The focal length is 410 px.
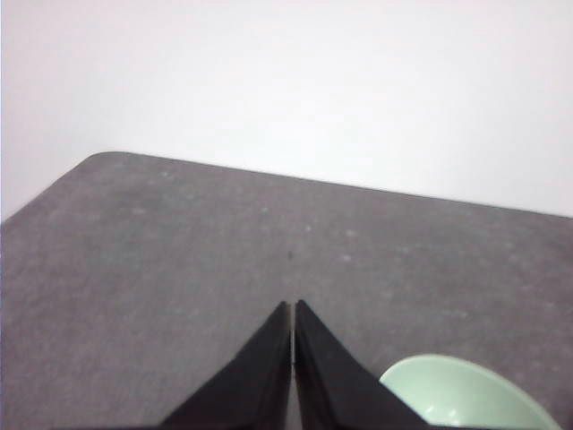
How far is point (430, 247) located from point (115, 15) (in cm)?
60.7

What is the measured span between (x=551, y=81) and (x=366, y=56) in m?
0.328

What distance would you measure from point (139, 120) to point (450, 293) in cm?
57.8

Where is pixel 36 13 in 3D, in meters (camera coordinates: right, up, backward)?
(-0.403, 0.316, -0.636)

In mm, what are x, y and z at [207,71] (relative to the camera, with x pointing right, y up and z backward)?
(-145, 243, -687)

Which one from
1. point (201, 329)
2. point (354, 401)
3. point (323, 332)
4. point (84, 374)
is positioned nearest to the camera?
point (354, 401)

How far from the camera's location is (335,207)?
684 millimetres

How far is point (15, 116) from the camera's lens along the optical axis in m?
0.701

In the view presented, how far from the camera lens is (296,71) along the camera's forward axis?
690 mm

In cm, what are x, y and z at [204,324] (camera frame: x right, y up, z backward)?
(-8.5, -10.5, -38.9)

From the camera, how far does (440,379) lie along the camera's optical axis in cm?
32.7

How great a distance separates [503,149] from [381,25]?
32.8 centimetres

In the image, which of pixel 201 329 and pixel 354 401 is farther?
pixel 201 329

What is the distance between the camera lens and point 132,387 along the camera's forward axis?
0.316 m

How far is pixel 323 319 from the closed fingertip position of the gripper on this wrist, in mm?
314

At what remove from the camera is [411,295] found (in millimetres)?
491

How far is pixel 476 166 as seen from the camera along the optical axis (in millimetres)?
781

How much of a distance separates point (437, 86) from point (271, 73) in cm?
28.7

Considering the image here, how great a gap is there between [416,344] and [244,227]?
0.275 metres

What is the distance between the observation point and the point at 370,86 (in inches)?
27.73

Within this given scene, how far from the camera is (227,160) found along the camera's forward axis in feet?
2.497

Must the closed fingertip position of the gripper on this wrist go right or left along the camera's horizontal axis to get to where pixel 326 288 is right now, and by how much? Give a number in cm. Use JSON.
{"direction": "right", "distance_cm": 3.8}

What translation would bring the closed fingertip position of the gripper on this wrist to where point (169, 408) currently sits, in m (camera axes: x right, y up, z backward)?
(-0.093, -0.115, -0.182)

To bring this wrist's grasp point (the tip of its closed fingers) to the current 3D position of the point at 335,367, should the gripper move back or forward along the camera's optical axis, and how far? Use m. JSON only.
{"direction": "back", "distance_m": 0.040}

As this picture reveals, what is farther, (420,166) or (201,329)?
(420,166)

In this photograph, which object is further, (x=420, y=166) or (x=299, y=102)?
(x=420, y=166)

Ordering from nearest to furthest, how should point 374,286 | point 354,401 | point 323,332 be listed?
1. point 354,401
2. point 323,332
3. point 374,286
